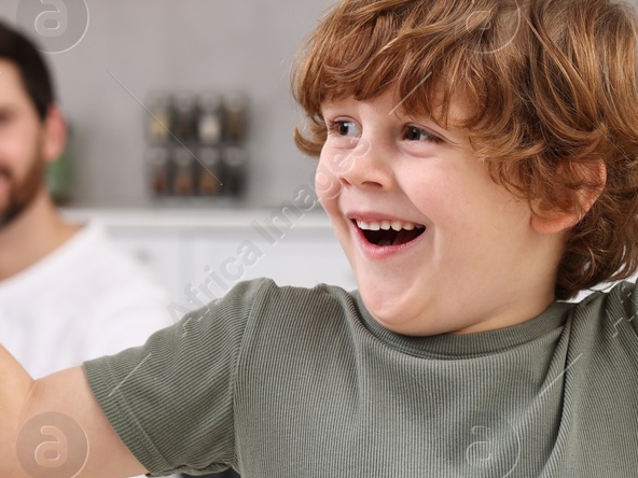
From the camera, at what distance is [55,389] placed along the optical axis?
79 centimetres

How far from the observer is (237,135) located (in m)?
3.67

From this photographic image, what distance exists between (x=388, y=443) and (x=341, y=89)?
0.19m

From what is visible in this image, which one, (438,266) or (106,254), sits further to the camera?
(106,254)

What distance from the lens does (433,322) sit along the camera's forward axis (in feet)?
2.62

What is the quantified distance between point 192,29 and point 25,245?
200 cm

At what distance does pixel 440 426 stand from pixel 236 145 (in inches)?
115

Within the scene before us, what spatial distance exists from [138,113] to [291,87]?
3.00m

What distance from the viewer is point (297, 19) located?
12.4ft

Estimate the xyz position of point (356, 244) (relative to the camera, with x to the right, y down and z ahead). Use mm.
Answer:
(20, 3, 803)

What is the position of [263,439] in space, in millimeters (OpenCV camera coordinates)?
(-31, 111, 795)

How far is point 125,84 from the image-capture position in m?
3.80

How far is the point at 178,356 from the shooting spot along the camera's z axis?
0.80 m

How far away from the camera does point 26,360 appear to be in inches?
69.2

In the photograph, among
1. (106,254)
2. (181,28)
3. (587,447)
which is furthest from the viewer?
(181,28)

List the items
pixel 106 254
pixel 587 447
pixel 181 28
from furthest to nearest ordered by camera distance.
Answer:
pixel 181 28
pixel 106 254
pixel 587 447

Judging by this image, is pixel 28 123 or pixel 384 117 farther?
pixel 28 123

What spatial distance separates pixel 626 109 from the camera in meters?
0.81

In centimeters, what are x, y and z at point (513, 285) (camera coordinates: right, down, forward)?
(11, 3, 82)

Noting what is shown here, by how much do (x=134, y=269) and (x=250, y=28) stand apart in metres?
2.02

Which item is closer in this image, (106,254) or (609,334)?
(609,334)

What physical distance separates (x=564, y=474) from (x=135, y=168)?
10.3 ft

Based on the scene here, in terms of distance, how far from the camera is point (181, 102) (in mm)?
3709
